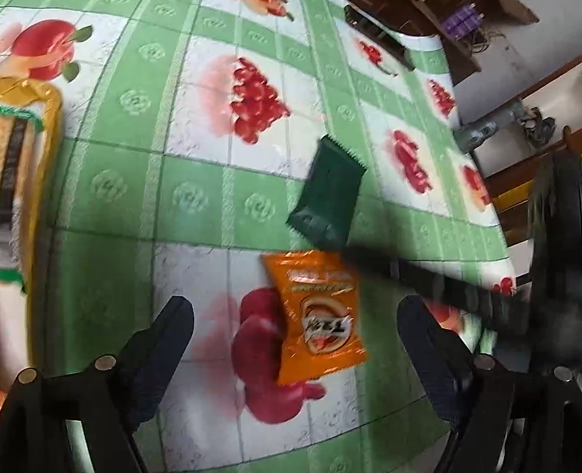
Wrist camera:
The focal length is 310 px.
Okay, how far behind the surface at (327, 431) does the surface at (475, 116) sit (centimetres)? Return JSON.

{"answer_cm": 121.0}

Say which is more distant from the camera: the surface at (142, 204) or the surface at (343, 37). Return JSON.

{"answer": "surface at (343, 37)"}

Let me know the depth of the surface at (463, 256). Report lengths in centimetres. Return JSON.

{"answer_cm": 35.0}

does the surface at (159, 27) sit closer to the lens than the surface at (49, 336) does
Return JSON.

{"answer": false}

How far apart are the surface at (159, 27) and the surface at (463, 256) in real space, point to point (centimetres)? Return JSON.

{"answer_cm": 42.4}

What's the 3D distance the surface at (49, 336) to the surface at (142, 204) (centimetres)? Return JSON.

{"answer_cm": 9.3}

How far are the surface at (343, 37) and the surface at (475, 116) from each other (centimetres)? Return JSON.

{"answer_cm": 144.8}

